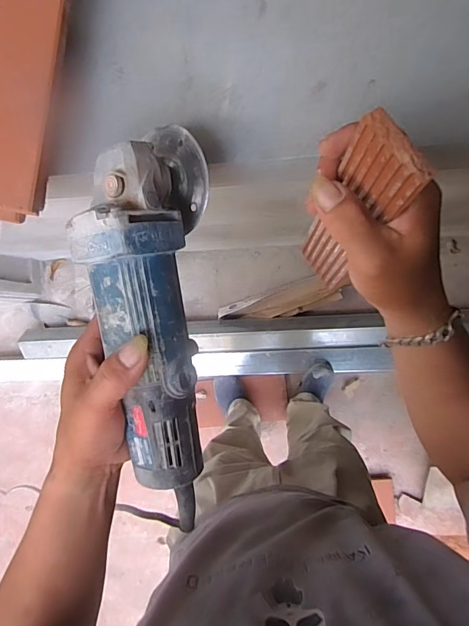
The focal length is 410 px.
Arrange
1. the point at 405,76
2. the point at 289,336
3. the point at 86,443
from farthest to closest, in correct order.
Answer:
the point at 289,336, the point at 405,76, the point at 86,443

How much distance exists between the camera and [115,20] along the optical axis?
0.367m

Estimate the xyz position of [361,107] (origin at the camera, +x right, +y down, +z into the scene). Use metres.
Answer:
(0.110, -0.177, 0.352)

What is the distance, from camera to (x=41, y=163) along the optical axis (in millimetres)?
323

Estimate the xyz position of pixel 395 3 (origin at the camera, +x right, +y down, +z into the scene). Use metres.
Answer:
(0.137, -0.264, 0.348)

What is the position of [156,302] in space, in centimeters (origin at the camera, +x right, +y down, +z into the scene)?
(-5.4, -0.7, 28.1)

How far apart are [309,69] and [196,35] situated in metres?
0.105

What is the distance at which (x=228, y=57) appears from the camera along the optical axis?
0.362 m

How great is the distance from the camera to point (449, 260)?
4.435 ft

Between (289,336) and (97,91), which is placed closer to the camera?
(97,91)

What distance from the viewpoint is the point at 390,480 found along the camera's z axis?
1384mm

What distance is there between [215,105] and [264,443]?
122.1cm

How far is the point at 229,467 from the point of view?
72.4cm

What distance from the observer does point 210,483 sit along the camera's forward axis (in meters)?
0.658

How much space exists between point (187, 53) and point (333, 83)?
0.434 feet

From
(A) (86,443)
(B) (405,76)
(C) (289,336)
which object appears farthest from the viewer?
(C) (289,336)

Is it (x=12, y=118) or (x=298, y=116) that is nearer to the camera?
(x=12, y=118)

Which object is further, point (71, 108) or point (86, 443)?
point (71, 108)

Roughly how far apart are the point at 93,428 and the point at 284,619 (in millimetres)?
190

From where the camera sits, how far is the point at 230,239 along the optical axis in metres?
1.367

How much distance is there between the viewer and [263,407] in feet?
4.449

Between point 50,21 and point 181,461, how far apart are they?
344 mm

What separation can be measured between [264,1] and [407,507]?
1.473 meters
